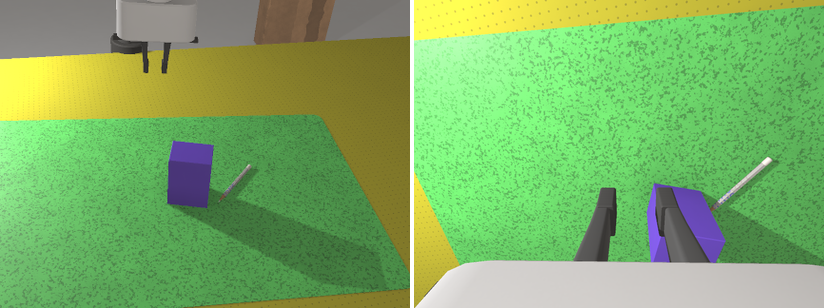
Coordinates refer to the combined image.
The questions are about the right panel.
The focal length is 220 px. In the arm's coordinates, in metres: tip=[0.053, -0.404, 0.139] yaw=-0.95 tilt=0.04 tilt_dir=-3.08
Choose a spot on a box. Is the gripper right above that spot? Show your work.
Box: pixel (694, 219)
Where the gripper would land: (634, 120)
Gap right in the image ≈ 0.067 m
Gap up in the image ≈ -0.096 m
Image right, in the arm's axes = (cos(yaw), sin(yaw)) = (cos(-0.95), sin(-0.95)) = (0.582, -0.813)
Image up, in the arm's axes = (-sin(yaw), cos(yaw)) = (0.813, 0.582)
Move = gap right × image right + gap up × image up = 0.067 × (0.582, -0.813) + (-0.096) × (0.813, 0.582) = (-0.039, -0.110) m
Target = tip + move = (0.053, -0.404) + (-0.039, -0.110) = (0.014, -0.514) m
Length of the move = √((-0.039)² + (-0.110)²) = 0.117 m
Lined up (within 0.02 m)? 0.117 ≥ 0.02, so no
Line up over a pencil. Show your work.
Pencil: pixel (741, 183)
Where the gripper would land: (634, 120)
Gap right in the image ≈ 0.142 m
Gap up in the image ≈ -0.084 m
Image right, in the arm's axes = (cos(yaw), sin(yaw)) = (cos(-0.95), sin(-0.95)) = (0.582, -0.813)
Image up, in the arm's axes = (-sin(yaw), cos(yaw)) = (0.813, 0.582)
Move = gap right × image right + gap up × image up = 0.142 × (0.582, -0.813) + (-0.084) × (0.813, 0.582) = (0.014, -0.164) m
Target = tip + move = (0.053, -0.404) + (0.014, -0.164) = (0.067, -0.568) m
Length of the move = √(0.014² + (-0.164)²) = 0.165 m
Lined up before moving (within 0.02 m)? 0.165 ≥ 0.02, so no
